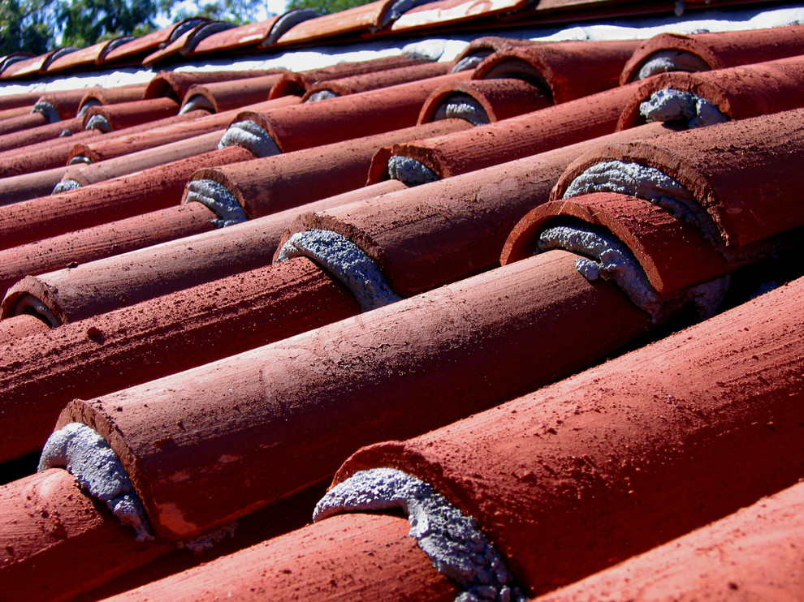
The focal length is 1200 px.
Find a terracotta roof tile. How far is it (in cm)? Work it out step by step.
Position in the image: (169, 264)
Opposite edges: (3, 313), (403, 187)
Apparent size = √((403 − 3)² + (313 − 187)²) = 419 px
Real size ≈ 34.4 cm
Distance from the camera = focal length × real size ÷ apparent size = 1200 × 34.4 ÷ 419 = 98.5 cm
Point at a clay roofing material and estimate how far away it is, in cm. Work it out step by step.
Position in the image: (345, 391)
Opposite edges: (126, 468), (625, 298)
Apparent size = √((625 − 126)² + (468 − 298)²) = 527 px
Real size ≈ 33.6 cm
Distance from the camera = focal length × real size ÷ apparent size = 1200 × 33.6 ÷ 527 = 76.5 cm
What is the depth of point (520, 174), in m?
1.003
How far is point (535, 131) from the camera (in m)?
1.150
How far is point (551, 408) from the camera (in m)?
0.681
